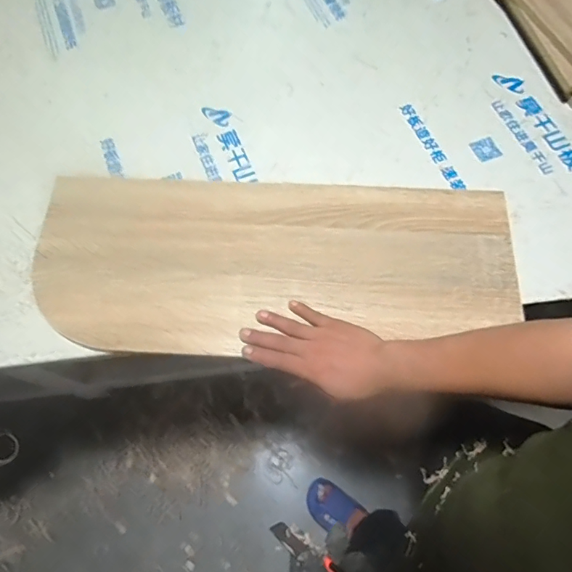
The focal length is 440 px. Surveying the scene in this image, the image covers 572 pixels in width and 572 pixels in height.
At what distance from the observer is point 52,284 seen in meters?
0.548

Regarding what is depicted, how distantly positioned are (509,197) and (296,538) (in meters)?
0.487

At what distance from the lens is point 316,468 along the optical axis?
1224 millimetres

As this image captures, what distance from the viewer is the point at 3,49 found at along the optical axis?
72.5 centimetres

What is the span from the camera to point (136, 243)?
0.564 m

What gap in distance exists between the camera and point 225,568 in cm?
113.4

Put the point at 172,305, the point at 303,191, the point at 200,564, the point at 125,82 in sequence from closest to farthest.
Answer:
the point at 172,305 → the point at 303,191 → the point at 125,82 → the point at 200,564

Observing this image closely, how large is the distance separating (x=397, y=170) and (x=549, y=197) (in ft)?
0.653

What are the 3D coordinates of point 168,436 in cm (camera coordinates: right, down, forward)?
(-32.5, 41.7, 123.2)

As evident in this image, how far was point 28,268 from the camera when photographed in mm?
572

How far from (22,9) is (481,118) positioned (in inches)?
30.52

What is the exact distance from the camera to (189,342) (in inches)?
20.03

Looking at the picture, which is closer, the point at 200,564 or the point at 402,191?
the point at 402,191

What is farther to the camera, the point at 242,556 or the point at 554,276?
the point at 242,556

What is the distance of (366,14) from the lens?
729 mm

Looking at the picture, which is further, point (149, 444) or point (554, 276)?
point (149, 444)

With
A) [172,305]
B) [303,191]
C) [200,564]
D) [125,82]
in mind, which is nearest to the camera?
[172,305]

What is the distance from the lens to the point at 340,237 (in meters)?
0.548

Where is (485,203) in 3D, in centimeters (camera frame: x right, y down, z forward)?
(25.6, -10.6, 57.0)

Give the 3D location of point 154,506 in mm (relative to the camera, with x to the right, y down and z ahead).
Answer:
(-351, 590, 1191)

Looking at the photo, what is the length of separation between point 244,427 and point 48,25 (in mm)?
1009

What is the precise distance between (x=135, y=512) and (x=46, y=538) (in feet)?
0.766

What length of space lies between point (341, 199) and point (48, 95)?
48.4 centimetres
